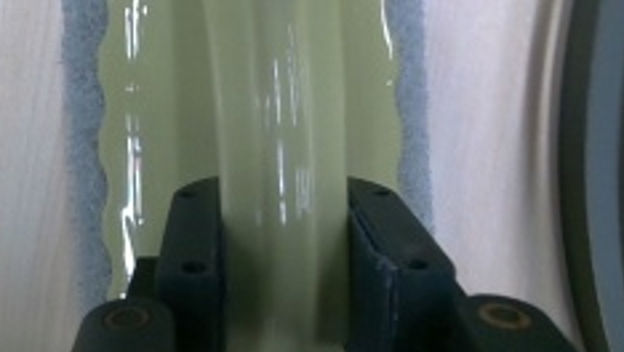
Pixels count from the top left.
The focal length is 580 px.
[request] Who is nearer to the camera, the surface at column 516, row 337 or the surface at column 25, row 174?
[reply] That's the surface at column 516, row 337.
